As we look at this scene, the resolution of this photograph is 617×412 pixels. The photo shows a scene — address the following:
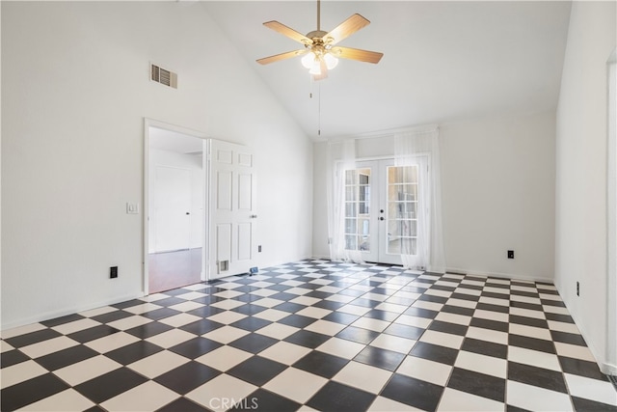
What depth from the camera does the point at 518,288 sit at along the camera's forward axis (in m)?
4.45

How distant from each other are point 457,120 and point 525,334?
3710mm

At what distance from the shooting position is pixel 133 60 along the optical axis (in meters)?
3.83

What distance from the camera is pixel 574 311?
10.5ft

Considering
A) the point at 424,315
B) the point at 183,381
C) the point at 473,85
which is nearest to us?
the point at 183,381

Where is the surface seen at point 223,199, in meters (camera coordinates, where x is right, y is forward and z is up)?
(-1.29, 4.98, 0.10)

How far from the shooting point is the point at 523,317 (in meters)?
3.27

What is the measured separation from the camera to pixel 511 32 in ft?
12.6

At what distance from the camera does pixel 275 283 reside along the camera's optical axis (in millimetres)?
4711

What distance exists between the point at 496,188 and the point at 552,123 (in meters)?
1.18

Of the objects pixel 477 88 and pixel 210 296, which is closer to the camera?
pixel 210 296

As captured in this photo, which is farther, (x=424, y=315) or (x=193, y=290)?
(x=193, y=290)

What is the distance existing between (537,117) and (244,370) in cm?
533

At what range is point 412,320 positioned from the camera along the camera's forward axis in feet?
10.4

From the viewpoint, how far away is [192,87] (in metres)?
4.55

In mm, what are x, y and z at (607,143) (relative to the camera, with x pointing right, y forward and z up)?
(1999, 2193, 418)

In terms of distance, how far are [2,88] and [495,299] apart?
17.8ft

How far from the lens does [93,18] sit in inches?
136

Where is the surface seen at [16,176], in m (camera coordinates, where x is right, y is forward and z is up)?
(-2.61, 2.94, 0.27)

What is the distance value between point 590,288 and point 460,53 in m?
3.14

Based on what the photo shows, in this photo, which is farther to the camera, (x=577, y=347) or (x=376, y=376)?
(x=577, y=347)

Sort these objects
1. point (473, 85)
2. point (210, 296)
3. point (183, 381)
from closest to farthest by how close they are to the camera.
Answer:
point (183, 381), point (210, 296), point (473, 85)

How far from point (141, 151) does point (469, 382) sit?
3.96 meters
